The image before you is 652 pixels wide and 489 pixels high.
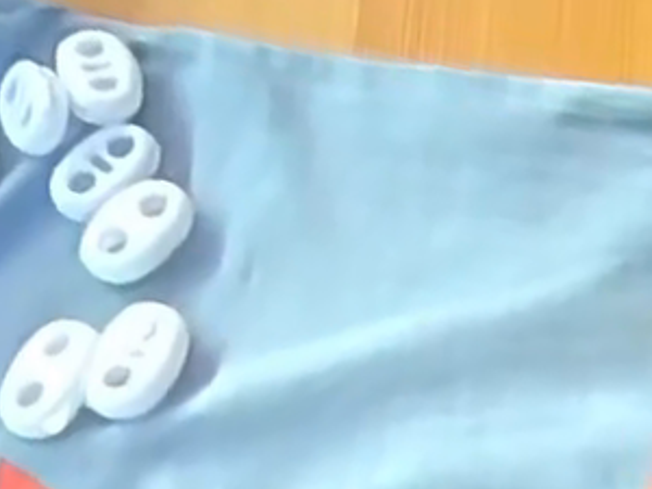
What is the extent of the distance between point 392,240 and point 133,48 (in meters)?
0.069

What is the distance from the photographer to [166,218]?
0.274m

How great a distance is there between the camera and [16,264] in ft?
0.908

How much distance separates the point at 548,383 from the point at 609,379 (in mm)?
10

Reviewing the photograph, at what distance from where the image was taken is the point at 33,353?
26.0 cm

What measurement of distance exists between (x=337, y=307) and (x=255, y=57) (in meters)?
0.060

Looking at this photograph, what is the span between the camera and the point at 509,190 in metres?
0.272

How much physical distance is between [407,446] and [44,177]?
9.1 cm

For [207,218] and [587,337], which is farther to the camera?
[207,218]

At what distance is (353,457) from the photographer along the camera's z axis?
245 millimetres

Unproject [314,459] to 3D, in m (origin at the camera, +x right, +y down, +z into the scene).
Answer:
(-0.002, 0.036, 0.246)

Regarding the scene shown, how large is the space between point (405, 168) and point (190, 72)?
1.95 inches

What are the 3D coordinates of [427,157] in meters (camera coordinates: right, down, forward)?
(0.019, -0.016, 0.278)

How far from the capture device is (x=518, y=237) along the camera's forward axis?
266 millimetres

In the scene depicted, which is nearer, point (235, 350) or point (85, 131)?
point (235, 350)

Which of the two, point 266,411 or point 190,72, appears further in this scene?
point 190,72

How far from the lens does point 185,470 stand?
249 millimetres

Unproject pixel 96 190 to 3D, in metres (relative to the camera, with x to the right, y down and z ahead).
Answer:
(-0.043, -0.010, 0.279)

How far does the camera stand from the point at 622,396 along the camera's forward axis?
244 millimetres

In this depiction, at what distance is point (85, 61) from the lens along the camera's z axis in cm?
29.1
